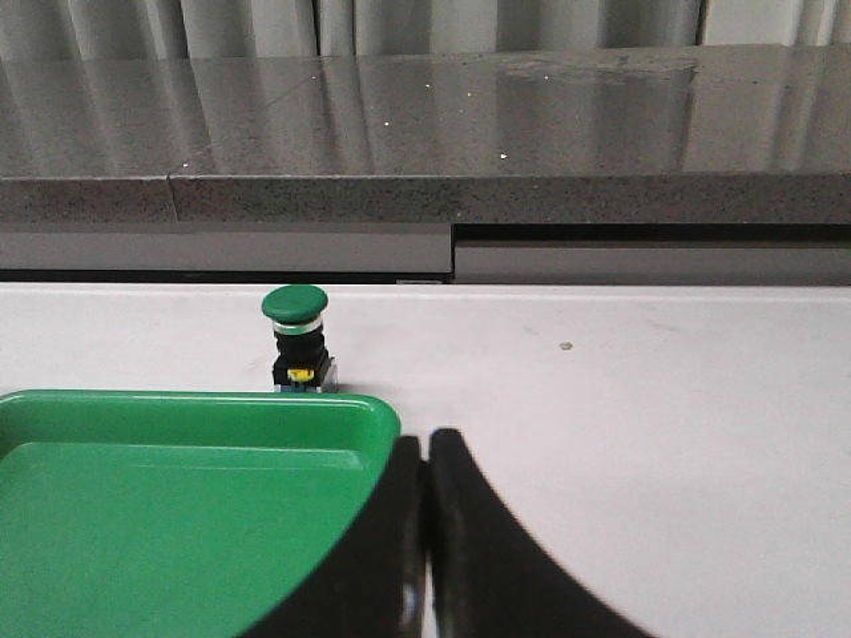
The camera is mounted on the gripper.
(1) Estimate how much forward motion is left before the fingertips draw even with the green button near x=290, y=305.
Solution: 253mm
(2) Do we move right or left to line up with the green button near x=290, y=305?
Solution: Left
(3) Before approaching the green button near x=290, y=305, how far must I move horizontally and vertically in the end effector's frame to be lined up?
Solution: 80mm left, 62mm down
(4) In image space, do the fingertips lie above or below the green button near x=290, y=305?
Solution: Below
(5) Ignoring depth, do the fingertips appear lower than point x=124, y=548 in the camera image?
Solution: No
